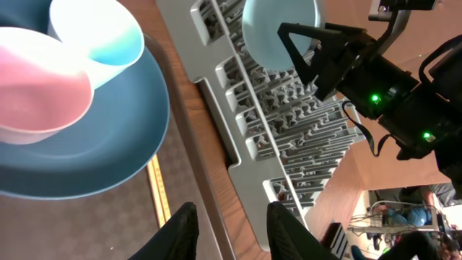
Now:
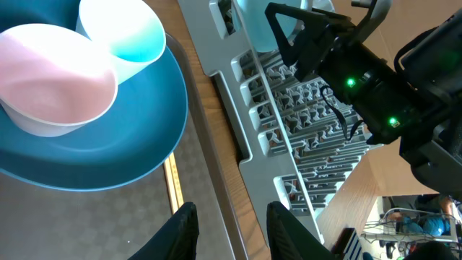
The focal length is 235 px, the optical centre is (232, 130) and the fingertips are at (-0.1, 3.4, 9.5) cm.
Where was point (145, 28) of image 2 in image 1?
[122, 30]
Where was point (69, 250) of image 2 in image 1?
[50, 259]
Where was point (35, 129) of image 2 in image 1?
[7, 138]
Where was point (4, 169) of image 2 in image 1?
out of view
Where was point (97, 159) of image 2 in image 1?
[75, 166]
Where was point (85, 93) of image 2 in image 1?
[59, 98]
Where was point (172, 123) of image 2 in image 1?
[154, 126]
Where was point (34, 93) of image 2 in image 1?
[4, 99]
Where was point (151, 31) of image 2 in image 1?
[129, 33]
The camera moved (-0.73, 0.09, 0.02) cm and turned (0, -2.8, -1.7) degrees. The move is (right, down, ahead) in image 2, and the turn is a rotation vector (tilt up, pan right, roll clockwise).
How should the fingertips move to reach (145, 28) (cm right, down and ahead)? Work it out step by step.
Same point in image 1: (122, 30)
Lens distortion: small
With the camera's turn undone = (122, 30) rotated by (0, 2.8, 1.7) degrees = (139, 29)
Parallax in x = 139 - 145 = -6 px, too small to triangulate
Depth ≈ 24.2 cm
Right of the camera ≈ -9.1 cm
Down from the camera ≈ -10.6 cm
From the fingertips = (right, down, depth) - fingertips = (-9.1, -10.6, 24.2) - (-0.1, 3.4, 9.5) = (-9.0, -14.0, 14.7) cm
If I closed now, would that point be between the fingertips? no
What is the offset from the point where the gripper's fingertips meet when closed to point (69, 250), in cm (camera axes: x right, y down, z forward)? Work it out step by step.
Same point in image 1: (50, 259)
Lens distortion: small
With the camera's turn undone = (50, 259) rotated by (0, 2.8, 1.7) degrees = (64, 249)
Parallax in x = 64 - 69 = -5 px, too small to triangulate
Depth ≈ 21.4 cm
Right of the camera ≈ -15.1 cm
Down from the camera ≈ 11.1 cm
From the fingertips = (right, down, depth) - fingertips = (-15.1, 11.1, 21.4) - (-0.1, 3.4, 9.5) = (-15.0, 7.7, 11.9) cm
If I closed now, would that point be between the fingertips? no
